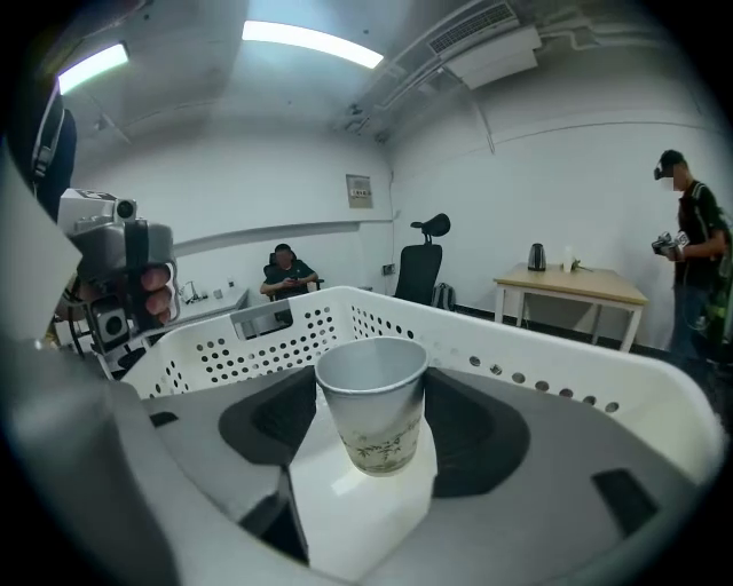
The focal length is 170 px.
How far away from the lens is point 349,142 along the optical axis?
2427mm

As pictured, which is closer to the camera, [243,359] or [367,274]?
[243,359]

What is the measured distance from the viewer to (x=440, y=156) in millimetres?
2019

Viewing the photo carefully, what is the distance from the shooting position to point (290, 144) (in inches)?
76.93

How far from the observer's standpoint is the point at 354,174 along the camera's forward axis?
101.80 inches

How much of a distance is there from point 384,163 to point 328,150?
1118mm

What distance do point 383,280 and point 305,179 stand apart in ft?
7.08

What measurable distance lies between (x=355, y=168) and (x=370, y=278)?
1934 mm

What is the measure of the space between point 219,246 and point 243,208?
1.902ft

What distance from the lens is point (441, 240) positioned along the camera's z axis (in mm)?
2434

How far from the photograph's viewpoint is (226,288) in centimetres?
191.3

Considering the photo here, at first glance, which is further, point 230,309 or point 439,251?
point 230,309

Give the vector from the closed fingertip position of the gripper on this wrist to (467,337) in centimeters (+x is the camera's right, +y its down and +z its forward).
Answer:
(7.8, -1.8, 0.6)

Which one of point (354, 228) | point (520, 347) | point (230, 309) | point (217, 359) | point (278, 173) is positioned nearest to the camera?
point (520, 347)

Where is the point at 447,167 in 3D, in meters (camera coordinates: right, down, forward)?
(1.085, -1.684, 2.008)

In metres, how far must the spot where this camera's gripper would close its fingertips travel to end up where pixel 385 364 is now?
0.02

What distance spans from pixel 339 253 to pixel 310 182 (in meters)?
1.17

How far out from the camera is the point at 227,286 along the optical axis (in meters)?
1.92

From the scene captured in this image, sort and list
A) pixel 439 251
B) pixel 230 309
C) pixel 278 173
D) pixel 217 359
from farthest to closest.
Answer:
1. pixel 278 173
2. pixel 230 309
3. pixel 439 251
4. pixel 217 359

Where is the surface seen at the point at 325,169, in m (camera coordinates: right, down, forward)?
(-0.671, -1.820, 2.316)

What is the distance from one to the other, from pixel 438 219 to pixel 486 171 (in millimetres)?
1481

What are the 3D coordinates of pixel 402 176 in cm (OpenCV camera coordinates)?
(58.2, -195.9, 270.8)

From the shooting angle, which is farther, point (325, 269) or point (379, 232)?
point (379, 232)

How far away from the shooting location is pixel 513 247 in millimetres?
1624

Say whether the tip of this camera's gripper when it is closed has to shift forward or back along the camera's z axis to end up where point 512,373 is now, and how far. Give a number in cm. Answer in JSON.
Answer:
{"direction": "back", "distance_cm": 2.1}

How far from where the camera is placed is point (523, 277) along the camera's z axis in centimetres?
99.0

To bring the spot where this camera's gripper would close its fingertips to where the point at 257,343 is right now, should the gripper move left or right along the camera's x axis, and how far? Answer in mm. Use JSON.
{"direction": "left", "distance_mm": 144}
